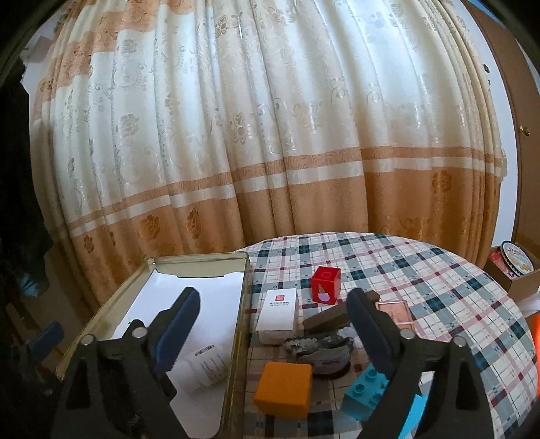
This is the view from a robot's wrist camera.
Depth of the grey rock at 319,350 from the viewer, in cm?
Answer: 15.3 centimeters
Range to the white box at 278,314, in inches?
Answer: 8.8 inches
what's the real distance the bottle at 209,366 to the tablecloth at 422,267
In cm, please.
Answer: 32.3 centimeters
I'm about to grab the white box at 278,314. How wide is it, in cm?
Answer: 4.5 centimeters
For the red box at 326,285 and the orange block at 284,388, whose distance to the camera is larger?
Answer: The red box
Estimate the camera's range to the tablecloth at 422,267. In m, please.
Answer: 0.266 meters
